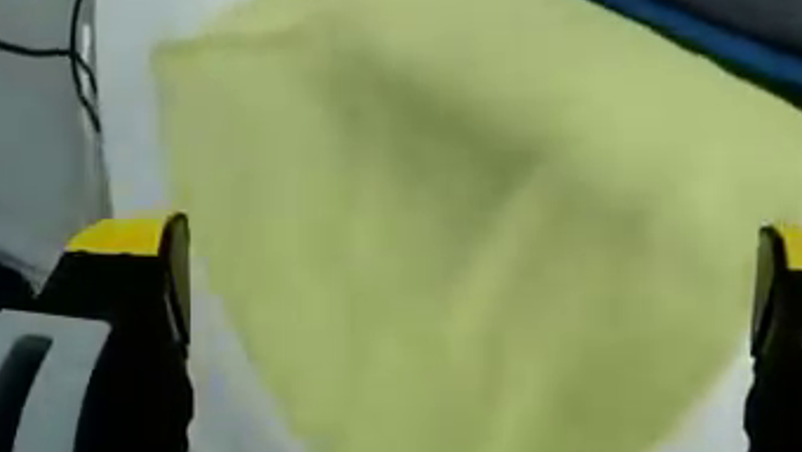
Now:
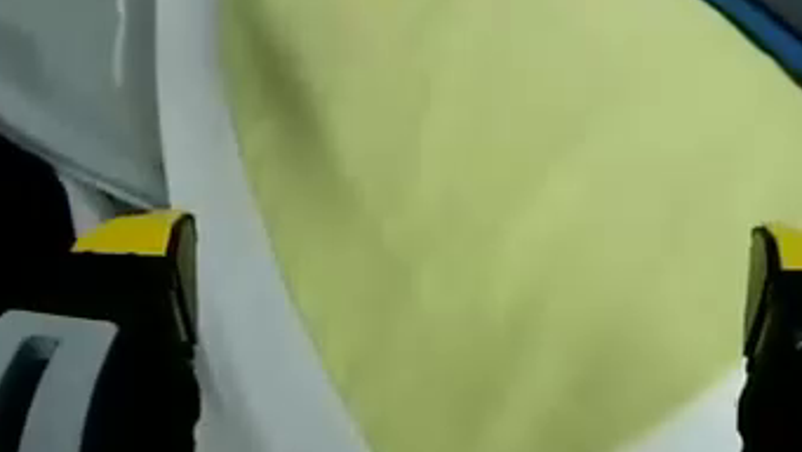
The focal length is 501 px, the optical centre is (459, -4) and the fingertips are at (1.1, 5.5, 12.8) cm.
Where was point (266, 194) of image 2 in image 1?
[219, 271]
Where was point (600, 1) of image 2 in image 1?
[517, 37]
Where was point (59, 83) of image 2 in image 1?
[19, 197]
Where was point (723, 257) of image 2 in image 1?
[690, 261]
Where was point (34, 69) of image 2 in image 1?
out of view
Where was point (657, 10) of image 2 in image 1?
[576, 35]
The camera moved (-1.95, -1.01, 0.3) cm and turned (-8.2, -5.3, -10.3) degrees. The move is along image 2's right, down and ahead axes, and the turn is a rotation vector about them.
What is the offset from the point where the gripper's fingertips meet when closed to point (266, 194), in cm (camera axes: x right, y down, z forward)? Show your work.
Same point in image 1: (219, 271)
Lens distortion: too large to triangulate
Depth by eye: about 19.3 cm
Right of the camera: about -8.3 cm
Down from the camera: about 8.5 cm
From the fingertips = (right, down, depth) - fingertips = (-8.3, 8.5, 19.3) - (1.1, 5.5, 12.8) = (-9.4, 3.0, 6.5) cm
Between the fingers? no
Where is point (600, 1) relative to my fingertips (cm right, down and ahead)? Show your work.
Same point in image 1: (517, 37)
Lens distortion: too large to triangulate
Depth by eye: about 25.4 cm
Right of the camera: about 7.4 cm
Down from the camera: about 0.2 cm
From the fingertips = (right, down, depth) - fingertips = (7.4, 0.2, 25.4) - (1.1, 5.5, 12.8) = (6.3, -5.3, 12.6) cm
Between the fingers? no
